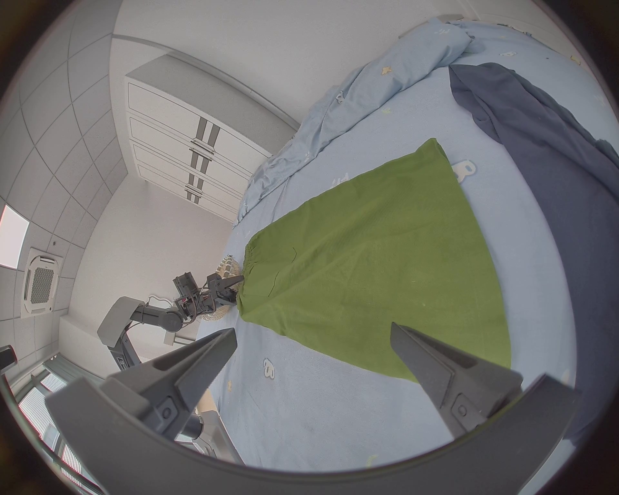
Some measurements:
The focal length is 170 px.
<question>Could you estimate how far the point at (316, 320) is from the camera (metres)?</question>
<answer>The point at (316, 320) sits about 0.190 metres away.</answer>
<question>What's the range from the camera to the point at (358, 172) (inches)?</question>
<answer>Roughly 12.1 inches from the viewpoint.</answer>
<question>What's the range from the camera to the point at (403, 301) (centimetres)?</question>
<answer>It's roughly 14.2 centimetres from the lens.</answer>
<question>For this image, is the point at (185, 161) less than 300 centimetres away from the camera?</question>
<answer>Yes</answer>
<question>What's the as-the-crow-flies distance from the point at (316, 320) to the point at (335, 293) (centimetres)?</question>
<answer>About 4.0 centimetres.</answer>
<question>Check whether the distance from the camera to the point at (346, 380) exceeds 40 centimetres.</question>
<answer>No</answer>
